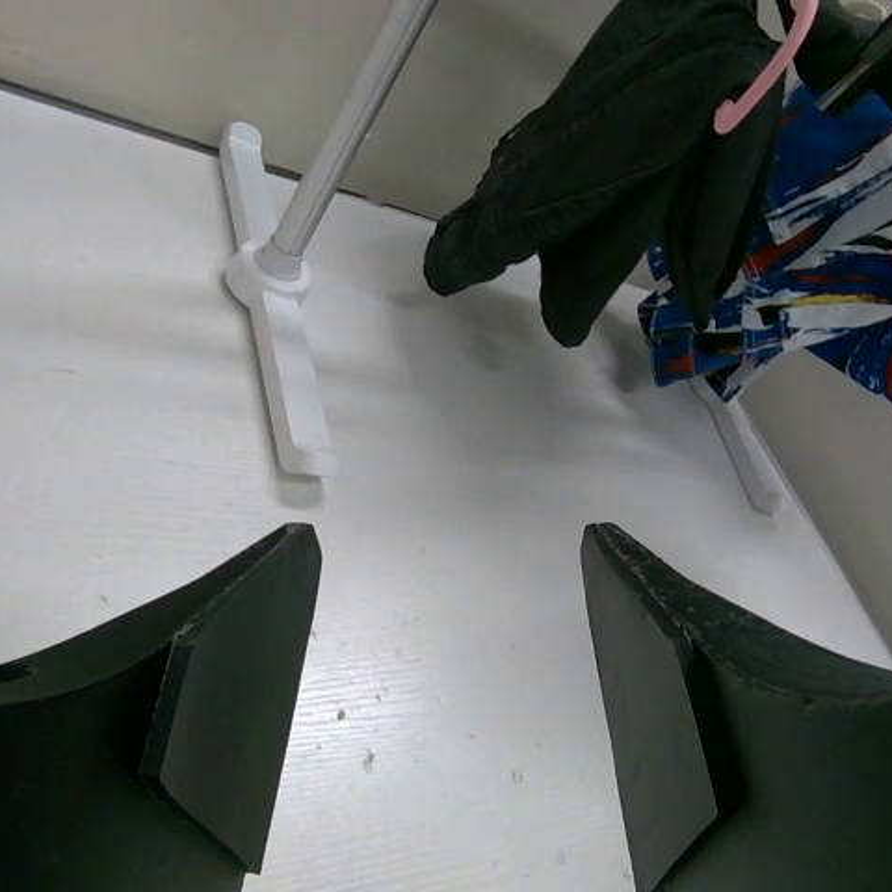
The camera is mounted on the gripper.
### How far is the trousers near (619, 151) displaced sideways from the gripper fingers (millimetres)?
94mm to the right, roughly.

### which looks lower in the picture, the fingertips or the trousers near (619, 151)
The fingertips are lower in the picture.

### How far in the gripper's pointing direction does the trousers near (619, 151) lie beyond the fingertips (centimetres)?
Around 34cm forward.

